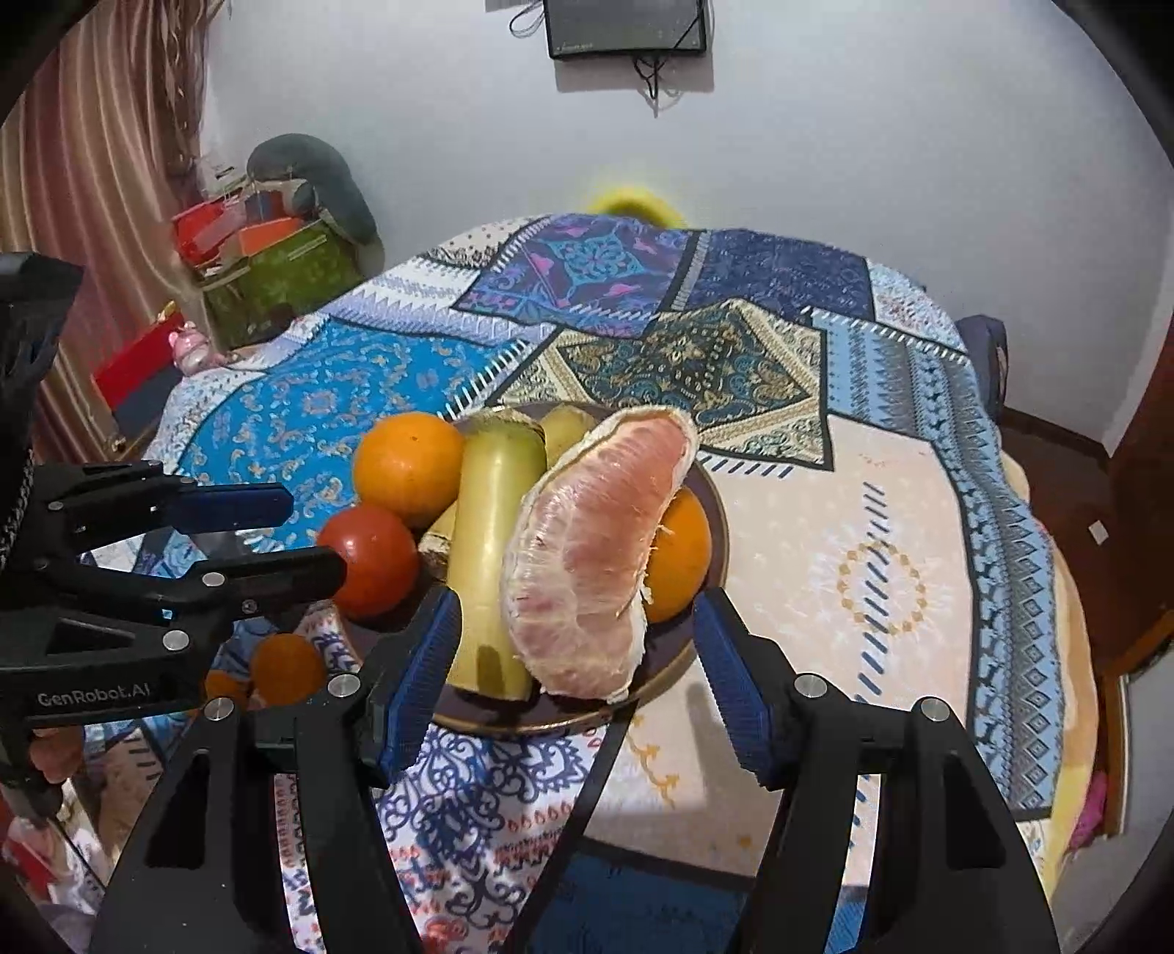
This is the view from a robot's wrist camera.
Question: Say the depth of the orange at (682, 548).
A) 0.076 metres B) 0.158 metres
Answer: B

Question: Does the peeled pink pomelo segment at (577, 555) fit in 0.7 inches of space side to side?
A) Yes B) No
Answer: B

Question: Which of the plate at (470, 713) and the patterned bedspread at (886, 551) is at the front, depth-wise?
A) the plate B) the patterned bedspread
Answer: A

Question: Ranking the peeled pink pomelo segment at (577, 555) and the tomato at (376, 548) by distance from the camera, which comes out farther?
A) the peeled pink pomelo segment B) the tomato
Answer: B

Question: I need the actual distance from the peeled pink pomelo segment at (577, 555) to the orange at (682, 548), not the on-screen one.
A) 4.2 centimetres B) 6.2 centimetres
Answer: A

